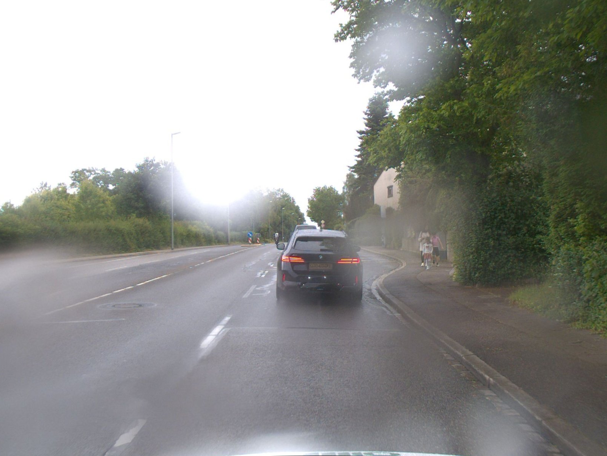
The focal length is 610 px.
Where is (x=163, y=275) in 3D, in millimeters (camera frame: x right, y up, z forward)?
(-4767, -1529, 21032)

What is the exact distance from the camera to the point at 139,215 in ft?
181

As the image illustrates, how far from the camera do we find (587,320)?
346 inches

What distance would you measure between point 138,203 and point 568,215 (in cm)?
4968

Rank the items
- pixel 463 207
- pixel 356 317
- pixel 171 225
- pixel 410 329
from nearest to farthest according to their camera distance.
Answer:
pixel 410 329, pixel 356 317, pixel 463 207, pixel 171 225

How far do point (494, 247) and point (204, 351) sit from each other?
885cm

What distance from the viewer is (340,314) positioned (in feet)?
40.0

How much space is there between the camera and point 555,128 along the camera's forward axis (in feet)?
30.3

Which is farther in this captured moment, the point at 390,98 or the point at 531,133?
the point at 390,98

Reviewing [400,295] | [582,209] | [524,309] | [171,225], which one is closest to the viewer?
[582,209]

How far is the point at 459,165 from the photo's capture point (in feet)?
50.0

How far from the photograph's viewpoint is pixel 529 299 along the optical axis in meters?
11.3

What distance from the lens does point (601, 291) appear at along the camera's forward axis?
8303mm

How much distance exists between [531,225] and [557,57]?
707 cm

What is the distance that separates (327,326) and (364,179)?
69175mm

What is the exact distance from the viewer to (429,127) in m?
14.1

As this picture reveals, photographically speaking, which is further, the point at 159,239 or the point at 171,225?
the point at 171,225

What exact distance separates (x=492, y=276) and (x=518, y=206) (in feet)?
5.48

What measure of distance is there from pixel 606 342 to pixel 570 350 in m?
0.60

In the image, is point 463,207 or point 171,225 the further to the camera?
point 171,225

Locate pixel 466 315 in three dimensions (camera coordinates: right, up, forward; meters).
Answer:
(2.77, -1.42, 10.36)

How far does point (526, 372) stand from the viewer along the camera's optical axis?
6.32m

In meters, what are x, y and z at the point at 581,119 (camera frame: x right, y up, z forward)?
(4.11, 1.53, 8.94)
